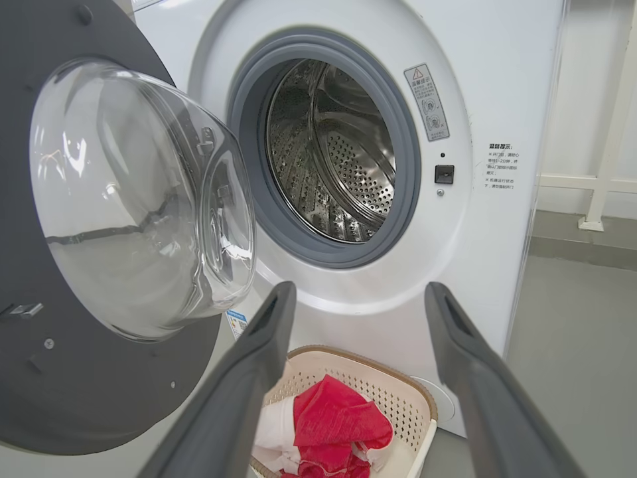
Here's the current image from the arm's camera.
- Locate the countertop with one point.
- I'd need a view that shows the countertop, and this one doesn't.
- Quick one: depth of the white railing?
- Judging by eye, the white railing is 772mm from the camera.
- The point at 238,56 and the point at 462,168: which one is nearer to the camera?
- Looking at the point at 238,56 and the point at 462,168, what sits nearer the lens is the point at 462,168.
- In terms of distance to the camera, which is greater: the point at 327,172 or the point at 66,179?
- In this photo, of the point at 327,172 and the point at 66,179, the more distant one is the point at 327,172.
